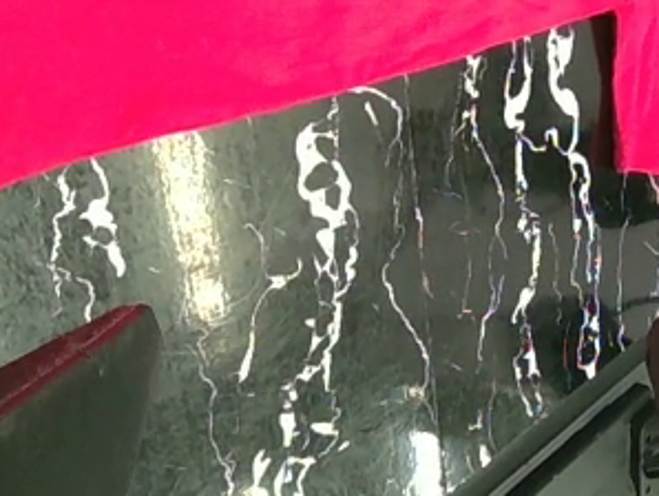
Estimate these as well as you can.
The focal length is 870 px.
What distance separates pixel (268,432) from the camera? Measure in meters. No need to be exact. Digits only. 0.34
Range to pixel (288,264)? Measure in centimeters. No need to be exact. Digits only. 33
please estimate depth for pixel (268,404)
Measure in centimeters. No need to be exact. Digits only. 34
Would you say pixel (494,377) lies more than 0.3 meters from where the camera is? yes
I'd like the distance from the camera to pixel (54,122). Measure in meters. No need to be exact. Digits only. 0.26
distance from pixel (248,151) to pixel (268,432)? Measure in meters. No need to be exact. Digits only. 0.11
